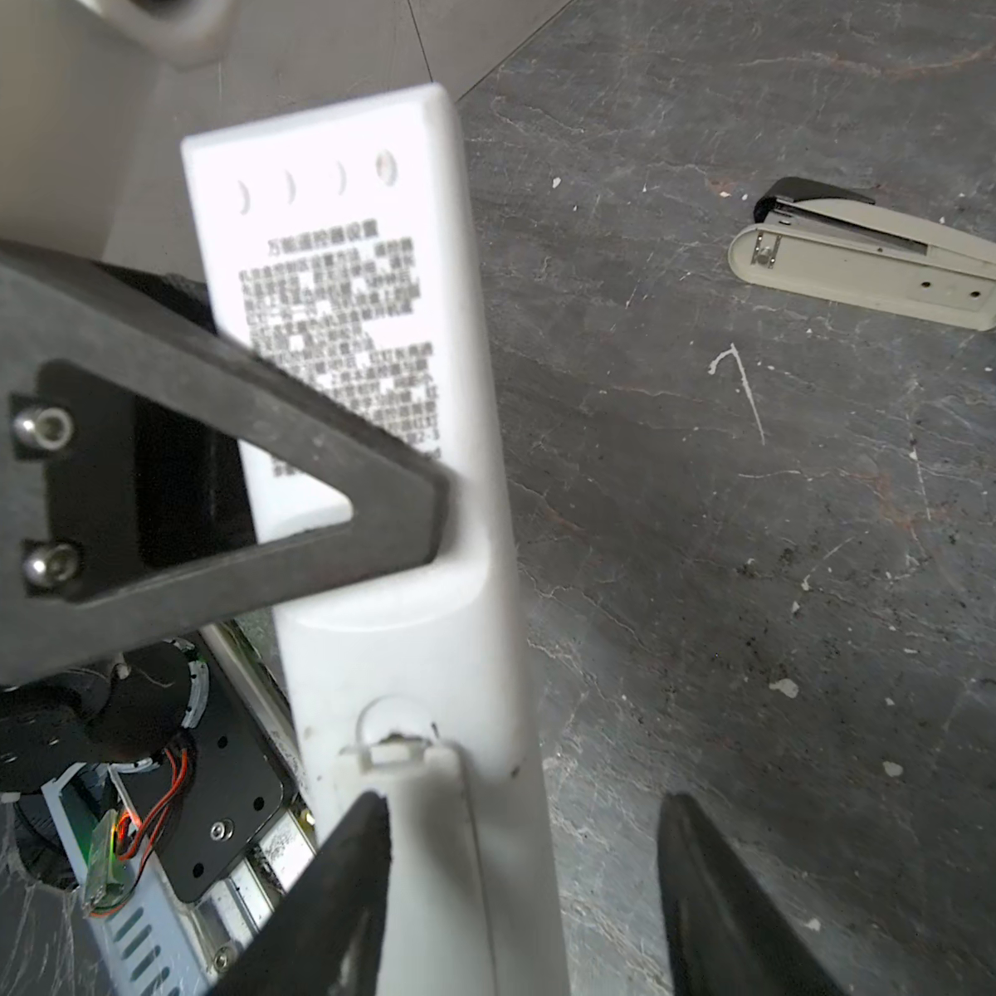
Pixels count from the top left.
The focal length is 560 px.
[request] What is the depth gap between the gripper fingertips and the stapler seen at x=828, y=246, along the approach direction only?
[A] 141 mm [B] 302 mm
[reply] [B]
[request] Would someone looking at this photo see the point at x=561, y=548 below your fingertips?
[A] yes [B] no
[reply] [B]
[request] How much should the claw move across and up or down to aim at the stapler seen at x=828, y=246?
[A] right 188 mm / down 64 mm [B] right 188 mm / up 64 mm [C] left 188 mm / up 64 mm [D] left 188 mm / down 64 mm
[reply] [B]
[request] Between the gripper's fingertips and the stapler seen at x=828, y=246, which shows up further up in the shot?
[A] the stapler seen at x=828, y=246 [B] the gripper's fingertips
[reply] [A]
